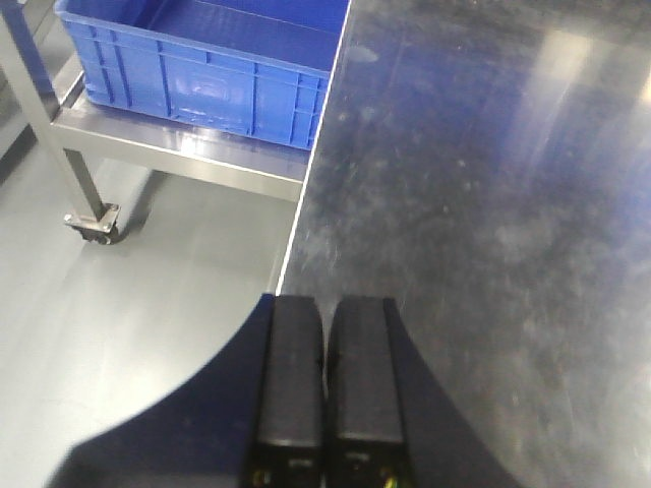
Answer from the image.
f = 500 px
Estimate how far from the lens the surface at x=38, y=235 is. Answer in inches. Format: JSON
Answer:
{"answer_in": 47.7}
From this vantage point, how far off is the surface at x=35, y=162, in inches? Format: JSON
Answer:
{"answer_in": 52.1}
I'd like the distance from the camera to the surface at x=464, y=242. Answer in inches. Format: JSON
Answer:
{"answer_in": 11.5}
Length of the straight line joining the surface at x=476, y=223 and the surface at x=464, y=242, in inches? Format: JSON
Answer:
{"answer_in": 0.7}
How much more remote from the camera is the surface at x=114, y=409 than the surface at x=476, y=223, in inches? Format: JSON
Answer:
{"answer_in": 28.1}
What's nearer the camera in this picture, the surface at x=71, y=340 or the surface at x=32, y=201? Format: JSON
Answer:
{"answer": "surface at x=71, y=340"}
